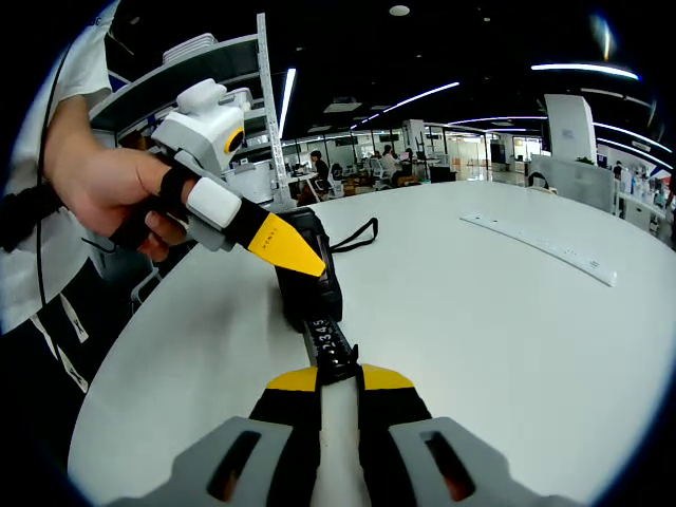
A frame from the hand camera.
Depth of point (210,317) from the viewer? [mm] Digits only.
201
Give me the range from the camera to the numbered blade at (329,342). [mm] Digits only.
131
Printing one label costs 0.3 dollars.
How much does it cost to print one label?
Printing one label costs 0.3 dollars.
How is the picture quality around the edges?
Dark and distorted, like a fisheye view
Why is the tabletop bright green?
The tabletop isn't green; it's white.
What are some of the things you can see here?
White table, grippers, black device, shelves, people, ceiling lights
